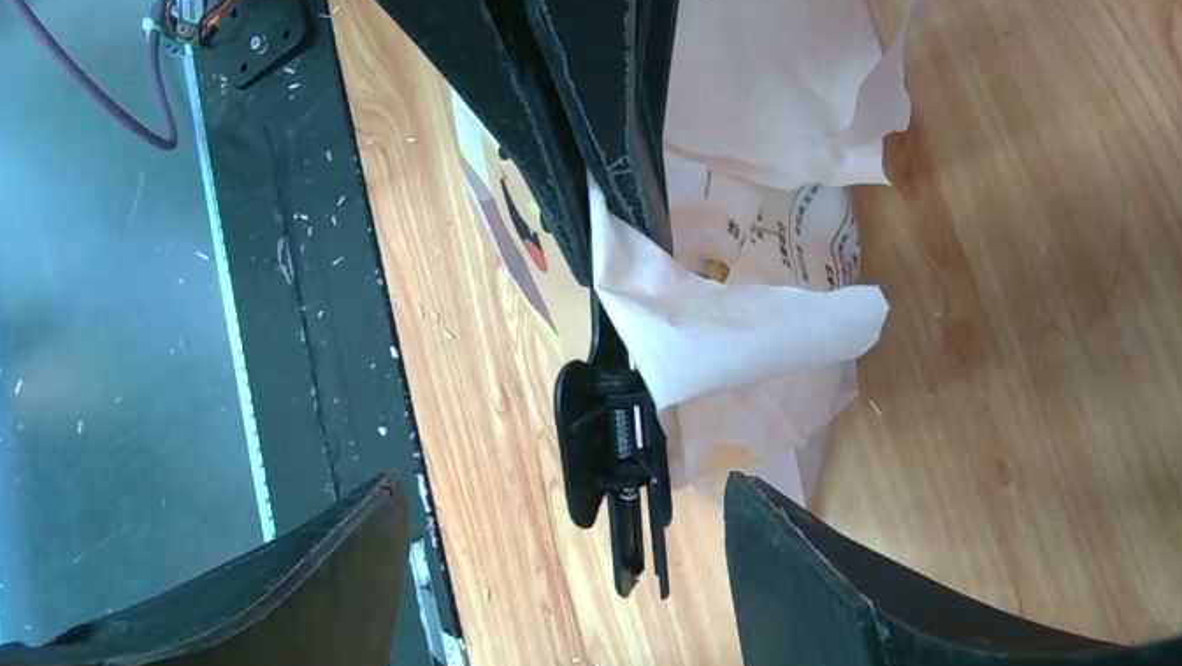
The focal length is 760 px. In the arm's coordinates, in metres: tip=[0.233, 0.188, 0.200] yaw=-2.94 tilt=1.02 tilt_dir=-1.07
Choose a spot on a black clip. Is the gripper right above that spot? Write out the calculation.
Black clip: pixel (612, 436)
Going straight down, the gripper lands at: (556, 496)
Gap right in the picture: about 0.014 m
Gap up in the picture: about 0.012 m
Picture right, in the arm's axes = (cos(yaw), sin(yaw)) = (cos(-2.94), sin(-2.94)) = (-0.980, -0.200)
Picture up, in the arm's axes = (-sin(yaw), cos(yaw)) = (0.200, -0.980)
Move = gap right * picture right + gap up * picture up = 0.014 * (-0.980, -0.200) + 0.012 * (0.200, -0.980) = (-0.011, -0.015) m
Target = tip + move = (0.233, 0.188) + (-0.011, -0.015) = (0.222, 0.173) m
Distance to move = sqrt((-0.011)^2 + (-0.015)^2) = 0.019 m
Lined up (within 0.02 m)? 0.019 < 0.02, so yes
